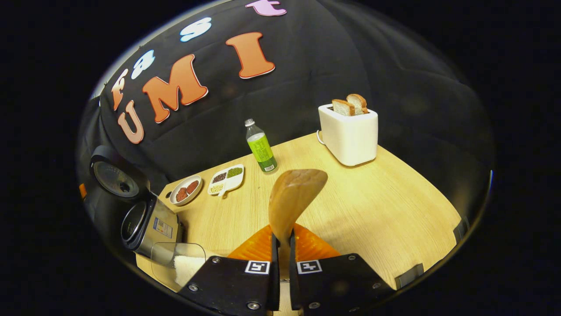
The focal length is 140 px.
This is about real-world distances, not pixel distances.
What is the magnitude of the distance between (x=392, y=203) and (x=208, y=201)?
546 mm

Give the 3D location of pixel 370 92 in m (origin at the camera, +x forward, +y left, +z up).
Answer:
(0.545, -0.472, 0.411)

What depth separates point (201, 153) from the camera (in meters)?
0.648

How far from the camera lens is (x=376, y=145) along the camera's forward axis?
0.312 metres

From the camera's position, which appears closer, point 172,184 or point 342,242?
point 342,242

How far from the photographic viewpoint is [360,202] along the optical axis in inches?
10.10

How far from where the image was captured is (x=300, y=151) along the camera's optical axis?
53.0cm

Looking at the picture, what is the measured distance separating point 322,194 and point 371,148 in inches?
7.43

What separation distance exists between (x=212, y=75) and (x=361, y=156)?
26.04 inches

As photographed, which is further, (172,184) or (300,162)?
(172,184)

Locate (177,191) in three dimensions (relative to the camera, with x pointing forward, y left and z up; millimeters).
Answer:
(530, 512, -167)

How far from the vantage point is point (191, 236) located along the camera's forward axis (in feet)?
0.975

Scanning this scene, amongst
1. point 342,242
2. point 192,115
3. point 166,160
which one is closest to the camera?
point 342,242

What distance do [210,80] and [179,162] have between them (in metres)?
0.532

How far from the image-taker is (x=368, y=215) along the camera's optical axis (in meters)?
0.221

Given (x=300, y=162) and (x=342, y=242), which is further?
(x=300, y=162)

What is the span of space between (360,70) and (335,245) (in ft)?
2.640

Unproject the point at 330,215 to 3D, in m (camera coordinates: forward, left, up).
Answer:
(0.260, -0.103, -0.128)

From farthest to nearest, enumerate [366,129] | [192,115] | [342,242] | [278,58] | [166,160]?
1. [166,160]
2. [192,115]
3. [278,58]
4. [366,129]
5. [342,242]

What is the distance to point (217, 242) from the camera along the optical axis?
267 millimetres

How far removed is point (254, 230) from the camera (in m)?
0.283

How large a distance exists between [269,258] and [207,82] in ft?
2.224

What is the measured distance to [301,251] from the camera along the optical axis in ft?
0.266
